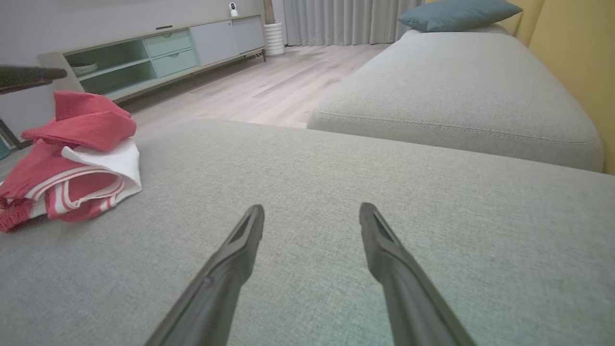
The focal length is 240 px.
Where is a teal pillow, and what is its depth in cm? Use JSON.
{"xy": [459, 14], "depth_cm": 115.3}
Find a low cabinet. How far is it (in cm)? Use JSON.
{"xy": [158, 53], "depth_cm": 183.6}
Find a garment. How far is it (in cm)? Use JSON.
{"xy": [82, 125], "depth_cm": 26.2}
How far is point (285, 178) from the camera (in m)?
0.26
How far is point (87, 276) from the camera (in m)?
0.19
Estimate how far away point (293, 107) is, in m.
1.53
